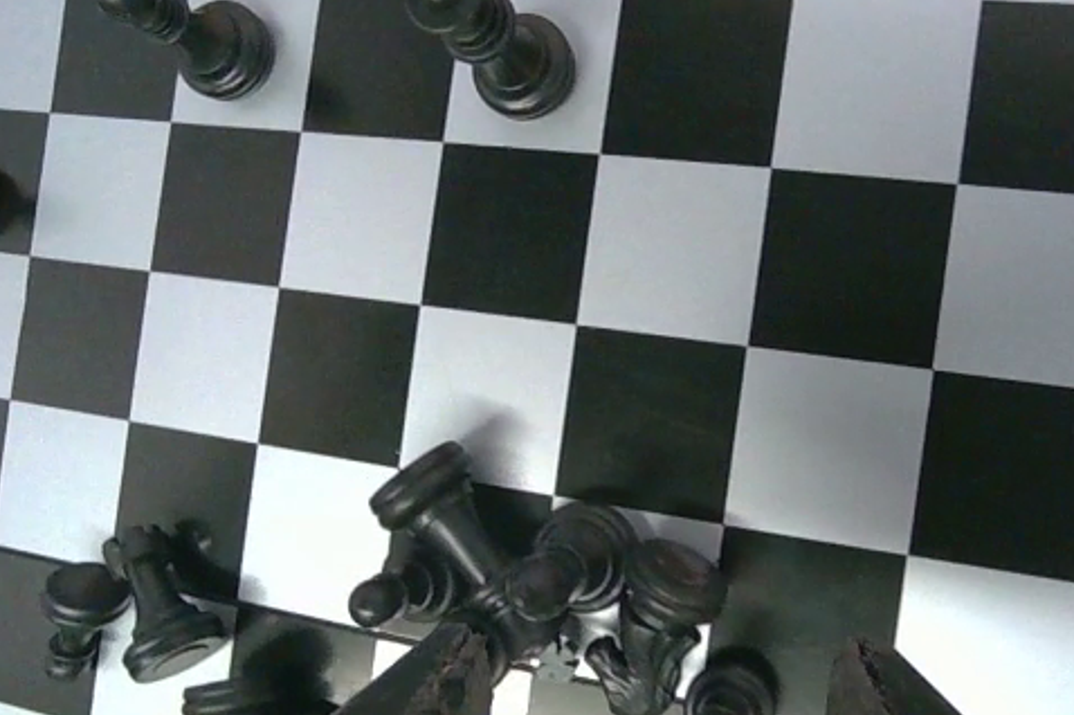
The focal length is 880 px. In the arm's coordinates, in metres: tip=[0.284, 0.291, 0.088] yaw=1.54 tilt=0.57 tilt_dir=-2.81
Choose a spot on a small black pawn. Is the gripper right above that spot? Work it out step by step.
Small black pawn: at (84, 596)
Spot straight below the gripper: (746, 569)
Error right in the picture ≈ -0.129 m
Error up in the picture ≈ -0.008 m
Picture right, in the arm's axes = (cos(yaw), sin(yaw)) = (cos(1.54), sin(1.54)) = (0.031, 1.000)
Picture up, in the arm's axes = (-sin(yaw), cos(yaw)) = (-1.000, 0.031)
Move = error right × picture right + error up × picture up = -0.129 × (0.031, 1.000) + (-0.008) × (-1.000, 0.031) = (0.004, -0.129) m
Goal = tip + move = (0.284, 0.291) + (0.004, -0.129) = (0.288, 0.162) m
Length of the move = √(0.004² + (-0.129)²) = 0.129 m
Lined up (within 0.02 m)? 0.129 ≥ 0.02, so no
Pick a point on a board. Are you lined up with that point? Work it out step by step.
Board: at (852, 286)
Spot straight below the gripper: (746, 569)
Error right in the picture ≈ 0.019 m
Error up in the picture ≈ 0.049 m
Picture right, in the arm's axes = (cos(yaw), sin(yaw)) = (cos(1.54), sin(1.54)) = (0.031, 1.000)
Picture up, in the arm's axes = (-sin(yaw), cos(yaw)) = (-1.000, 0.031)
Move = error right × picture right + error up × picture up = 0.019 × (0.031, 1.000) + 0.049 × (-1.000, 0.031) = (-0.048, 0.021) m
Goal = tip + move = (0.284, 0.291) + (-0.048, 0.021) = (0.236, 0.312) m
Length of the move = √((-0.048)² + 0.021²) = 0.052 m
Lined up (within 0.02 m)? 0.052 ≥ 0.02, so no
